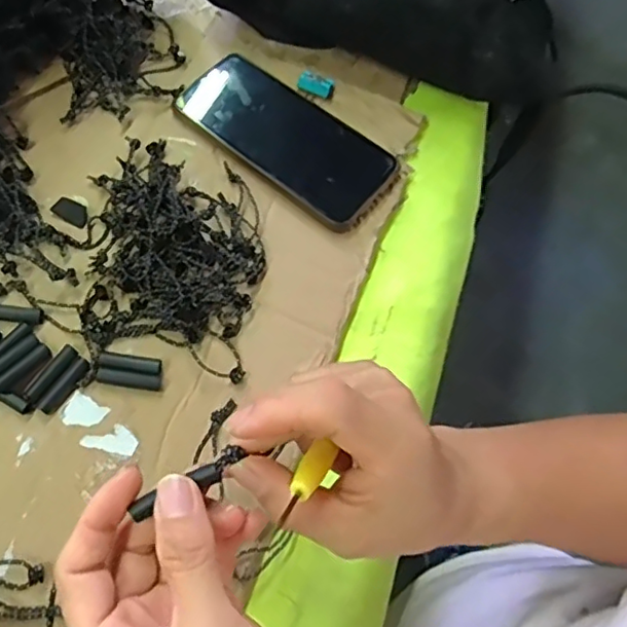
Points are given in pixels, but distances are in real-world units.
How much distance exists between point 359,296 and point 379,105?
6.32 inches

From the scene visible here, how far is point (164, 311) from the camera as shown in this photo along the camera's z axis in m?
0.356

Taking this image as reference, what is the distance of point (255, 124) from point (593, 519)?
12.01 inches

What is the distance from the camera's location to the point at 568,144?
1.454 meters

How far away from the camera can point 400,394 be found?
0.831ft

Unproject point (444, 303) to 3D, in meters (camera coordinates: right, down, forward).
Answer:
(0.086, -0.009, 0.425)

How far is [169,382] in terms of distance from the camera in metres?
0.353

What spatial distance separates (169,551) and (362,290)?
0.234 meters

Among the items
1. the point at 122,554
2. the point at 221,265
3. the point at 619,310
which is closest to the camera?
the point at 122,554

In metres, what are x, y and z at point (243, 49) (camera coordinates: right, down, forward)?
(-0.057, -0.219, 0.468)

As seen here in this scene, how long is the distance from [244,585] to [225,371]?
4.37 inches

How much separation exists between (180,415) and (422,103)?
0.309 metres

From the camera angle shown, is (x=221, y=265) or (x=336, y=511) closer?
(x=336, y=511)

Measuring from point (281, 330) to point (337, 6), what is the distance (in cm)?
24.2

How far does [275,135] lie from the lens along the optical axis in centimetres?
42.0

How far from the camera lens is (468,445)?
0.984 feet

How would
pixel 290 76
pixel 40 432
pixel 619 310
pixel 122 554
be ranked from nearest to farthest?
pixel 122 554
pixel 40 432
pixel 290 76
pixel 619 310

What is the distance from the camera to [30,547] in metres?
0.307

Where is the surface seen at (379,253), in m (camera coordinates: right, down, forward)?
(0.044, -0.043, 0.421)

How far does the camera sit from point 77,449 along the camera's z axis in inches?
12.98

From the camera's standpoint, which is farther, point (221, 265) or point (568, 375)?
point (568, 375)

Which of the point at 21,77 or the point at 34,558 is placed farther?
the point at 21,77

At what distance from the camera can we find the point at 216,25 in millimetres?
478
